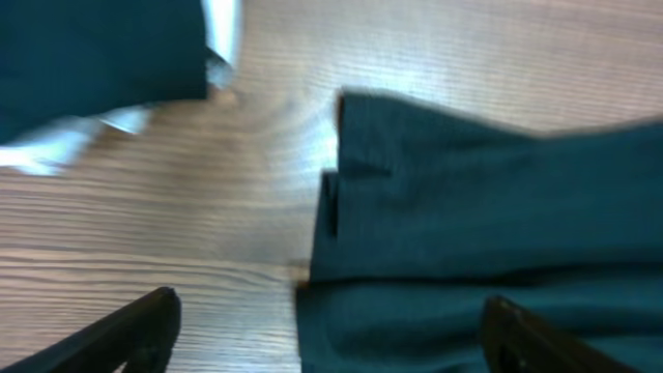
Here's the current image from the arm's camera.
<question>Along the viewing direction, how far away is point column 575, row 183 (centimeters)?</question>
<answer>Roughly 27.6 centimeters.</answer>
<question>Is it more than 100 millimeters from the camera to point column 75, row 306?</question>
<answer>yep</answer>
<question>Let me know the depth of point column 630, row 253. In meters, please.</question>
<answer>Its depth is about 0.285 meters.</answer>
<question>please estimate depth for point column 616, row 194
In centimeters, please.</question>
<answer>Depth: 28.1 centimeters.</answer>
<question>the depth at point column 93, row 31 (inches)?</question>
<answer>About 4.6 inches from the camera.</answer>
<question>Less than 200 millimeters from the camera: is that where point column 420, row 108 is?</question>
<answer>nope</answer>
